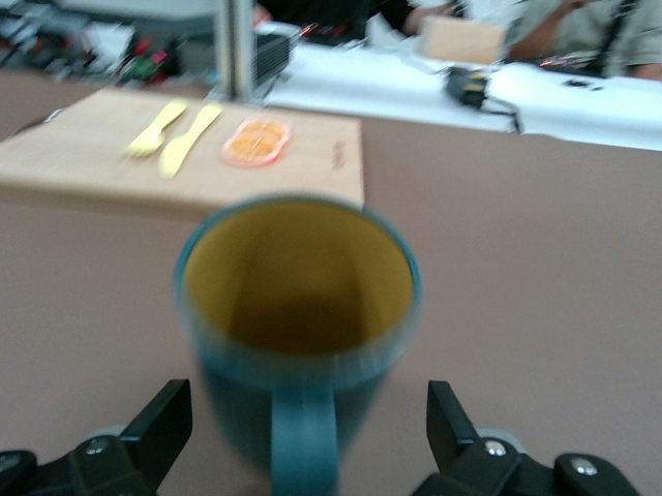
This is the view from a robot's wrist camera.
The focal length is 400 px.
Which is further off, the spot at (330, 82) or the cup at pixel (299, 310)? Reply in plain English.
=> The spot at (330, 82) sits farther back.
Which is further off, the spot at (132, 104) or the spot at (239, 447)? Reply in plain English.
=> The spot at (132, 104) sits farther back.
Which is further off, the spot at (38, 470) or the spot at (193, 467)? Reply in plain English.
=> The spot at (193, 467) sits farther back.
